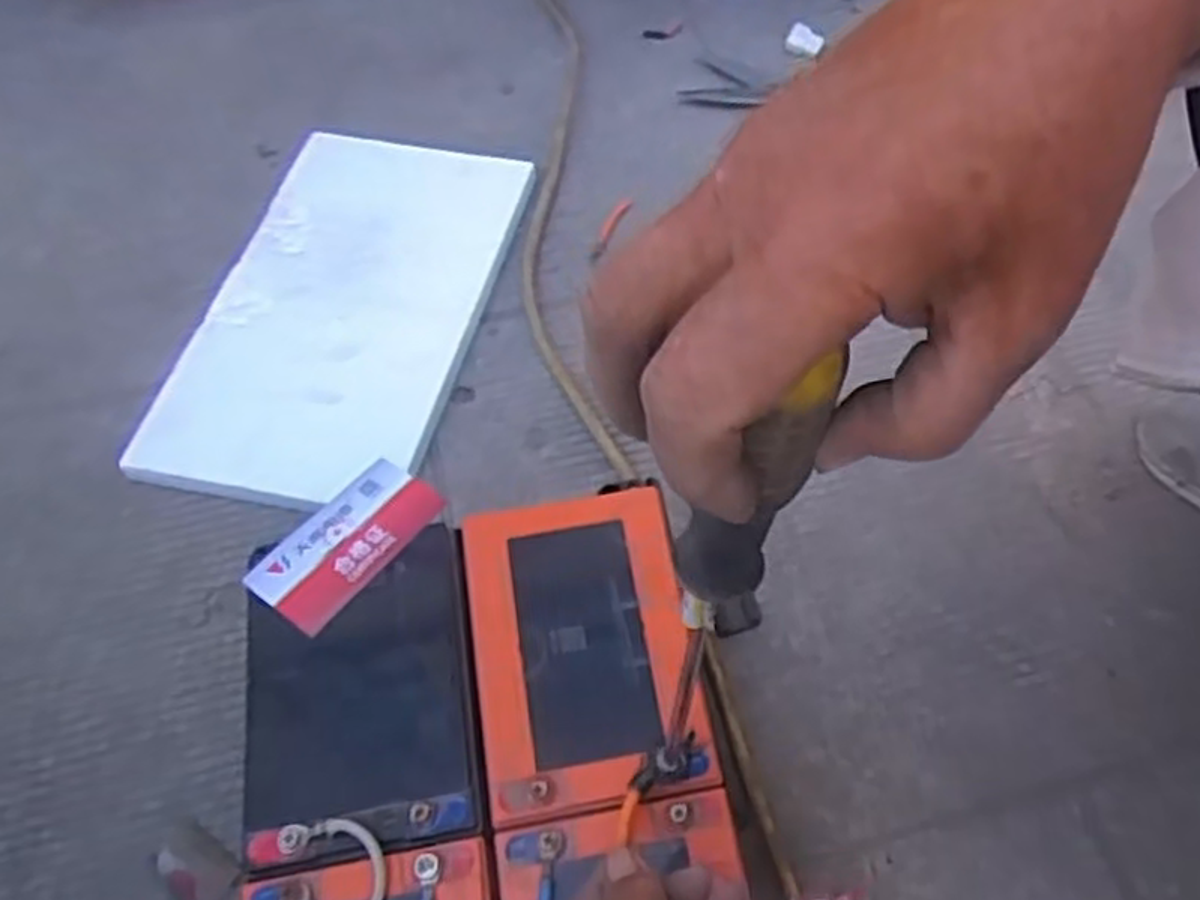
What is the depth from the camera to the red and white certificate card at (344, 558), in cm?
49.8
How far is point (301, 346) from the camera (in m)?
0.68
